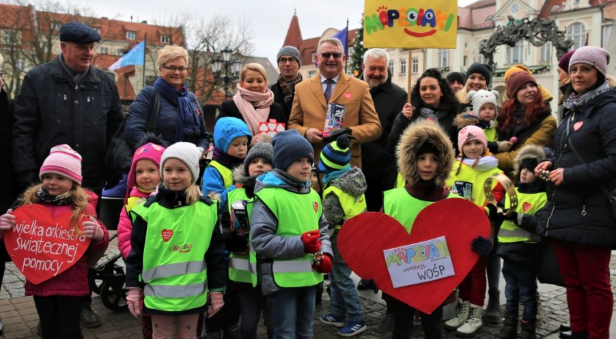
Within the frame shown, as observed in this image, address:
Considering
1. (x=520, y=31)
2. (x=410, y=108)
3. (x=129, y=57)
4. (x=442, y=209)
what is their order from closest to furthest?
(x=442, y=209), (x=410, y=108), (x=520, y=31), (x=129, y=57)

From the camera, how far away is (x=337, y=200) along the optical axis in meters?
4.54

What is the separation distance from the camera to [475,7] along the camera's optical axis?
61246 millimetres

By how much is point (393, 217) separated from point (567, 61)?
267cm

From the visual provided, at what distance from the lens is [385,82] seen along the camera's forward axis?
603 centimetres

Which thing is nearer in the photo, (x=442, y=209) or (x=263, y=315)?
(x=442, y=209)

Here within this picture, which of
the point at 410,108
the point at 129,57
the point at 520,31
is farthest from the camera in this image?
the point at 129,57

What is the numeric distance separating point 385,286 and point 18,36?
153 ft

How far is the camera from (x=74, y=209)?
12.2 ft

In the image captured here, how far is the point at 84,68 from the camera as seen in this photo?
473cm

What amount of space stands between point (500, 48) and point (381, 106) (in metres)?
50.5

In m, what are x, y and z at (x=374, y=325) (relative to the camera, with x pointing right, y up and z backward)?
(0.59, -1.39, -4.88)

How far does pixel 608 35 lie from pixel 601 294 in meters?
52.1

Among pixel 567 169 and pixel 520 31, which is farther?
pixel 520 31

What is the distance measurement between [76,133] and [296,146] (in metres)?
2.16

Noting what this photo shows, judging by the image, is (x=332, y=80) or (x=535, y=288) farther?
(x=332, y=80)

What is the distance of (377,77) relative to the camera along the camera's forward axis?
5.95 meters

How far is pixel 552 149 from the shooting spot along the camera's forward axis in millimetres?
4881

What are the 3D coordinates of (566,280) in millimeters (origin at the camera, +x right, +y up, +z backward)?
(1927, -830, -4106)

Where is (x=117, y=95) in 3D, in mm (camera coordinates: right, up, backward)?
(-1758, 679, -5062)

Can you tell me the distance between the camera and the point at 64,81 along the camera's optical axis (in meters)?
4.64

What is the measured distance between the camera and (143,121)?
4.73 metres

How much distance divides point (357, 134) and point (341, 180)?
830 mm
